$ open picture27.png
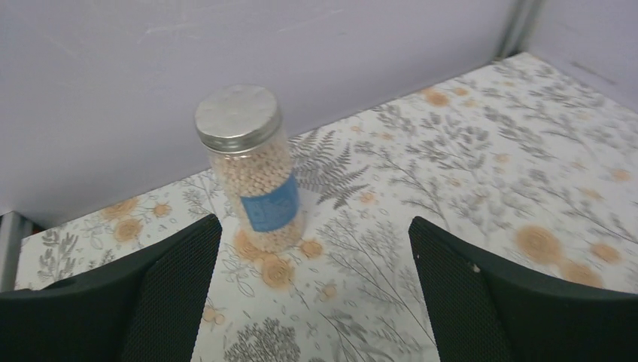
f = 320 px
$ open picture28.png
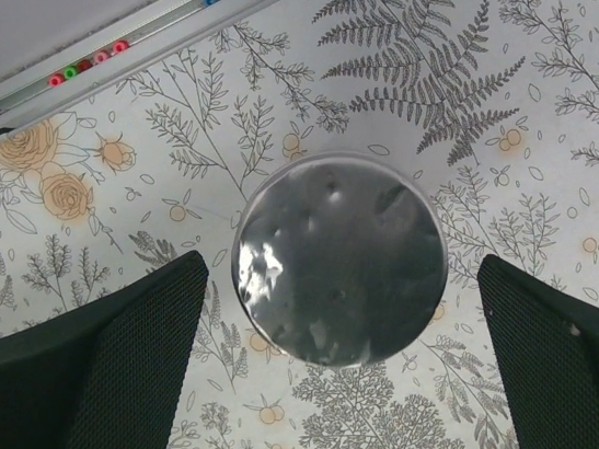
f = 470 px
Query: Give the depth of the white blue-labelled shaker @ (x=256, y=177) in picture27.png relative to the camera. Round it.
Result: ~23cm
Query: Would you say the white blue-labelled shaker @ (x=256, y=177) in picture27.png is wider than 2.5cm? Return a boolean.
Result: True
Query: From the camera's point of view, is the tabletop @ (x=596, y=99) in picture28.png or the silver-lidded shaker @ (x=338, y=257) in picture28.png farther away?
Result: The tabletop
